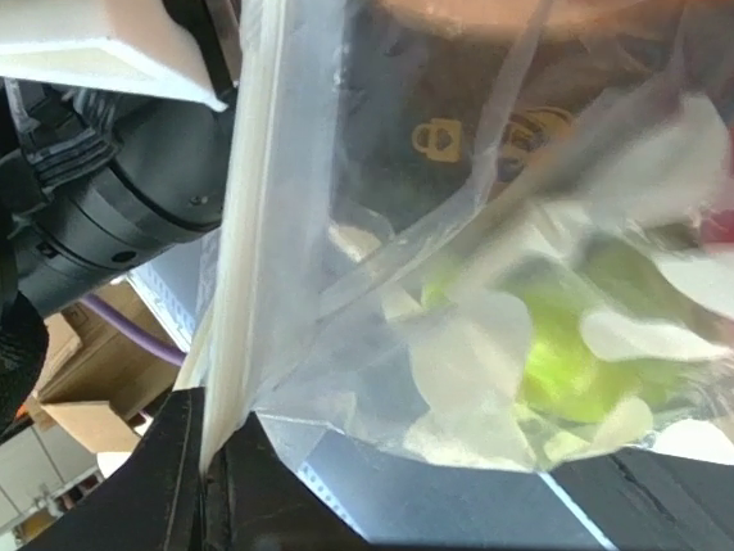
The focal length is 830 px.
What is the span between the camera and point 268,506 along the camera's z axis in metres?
0.088

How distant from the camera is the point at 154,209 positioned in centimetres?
17.3

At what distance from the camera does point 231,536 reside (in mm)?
81

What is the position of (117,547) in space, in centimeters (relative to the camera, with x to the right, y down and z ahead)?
(-2.3, 2.6, 7.4)

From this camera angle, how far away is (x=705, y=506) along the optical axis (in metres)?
0.373

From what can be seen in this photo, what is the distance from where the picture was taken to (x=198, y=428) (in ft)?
0.375

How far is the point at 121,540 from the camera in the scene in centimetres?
7.6

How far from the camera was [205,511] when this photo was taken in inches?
3.53

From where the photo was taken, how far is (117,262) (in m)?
0.190

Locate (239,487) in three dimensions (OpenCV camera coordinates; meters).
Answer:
(-0.015, 0.024, 0.094)

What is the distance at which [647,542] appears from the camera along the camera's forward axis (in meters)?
0.414

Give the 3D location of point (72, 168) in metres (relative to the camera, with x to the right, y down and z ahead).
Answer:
(-0.060, -0.022, 0.162)
